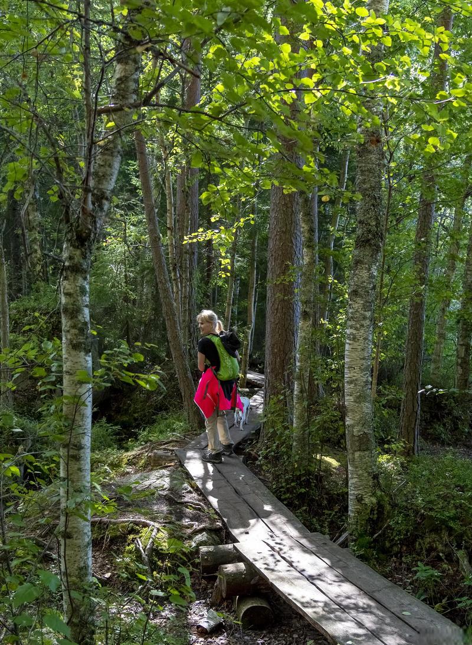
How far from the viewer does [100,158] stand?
340 centimetres

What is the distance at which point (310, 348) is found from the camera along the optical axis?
23.9ft

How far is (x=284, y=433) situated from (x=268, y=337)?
7.26ft

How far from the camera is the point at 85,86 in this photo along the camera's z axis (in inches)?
109

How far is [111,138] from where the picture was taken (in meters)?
3.39

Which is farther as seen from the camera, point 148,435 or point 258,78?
point 148,435

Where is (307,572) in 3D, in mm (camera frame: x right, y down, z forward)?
(663, 2329, 4680)

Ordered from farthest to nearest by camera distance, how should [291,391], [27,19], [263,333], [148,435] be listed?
[263,333]
[148,435]
[291,391]
[27,19]

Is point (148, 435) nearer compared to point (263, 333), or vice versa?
point (148, 435)

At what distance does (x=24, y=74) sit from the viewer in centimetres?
299

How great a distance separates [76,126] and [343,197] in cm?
351

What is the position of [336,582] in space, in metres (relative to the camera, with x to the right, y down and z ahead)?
(0.89, 2.32, 4.48)

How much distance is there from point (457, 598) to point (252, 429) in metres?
6.23

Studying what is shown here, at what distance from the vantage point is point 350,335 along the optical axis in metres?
5.86

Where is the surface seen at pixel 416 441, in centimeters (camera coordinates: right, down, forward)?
(411, 271, 1144)

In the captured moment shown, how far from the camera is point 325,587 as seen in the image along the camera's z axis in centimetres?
439

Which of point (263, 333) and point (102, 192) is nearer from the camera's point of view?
point (102, 192)

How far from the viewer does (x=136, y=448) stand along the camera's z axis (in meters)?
9.87

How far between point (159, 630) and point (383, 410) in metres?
4.07

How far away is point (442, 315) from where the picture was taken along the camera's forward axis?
1775cm

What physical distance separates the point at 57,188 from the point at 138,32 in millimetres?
1159

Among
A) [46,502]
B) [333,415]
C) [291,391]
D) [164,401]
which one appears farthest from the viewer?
[164,401]

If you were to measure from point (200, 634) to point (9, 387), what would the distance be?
3004 millimetres
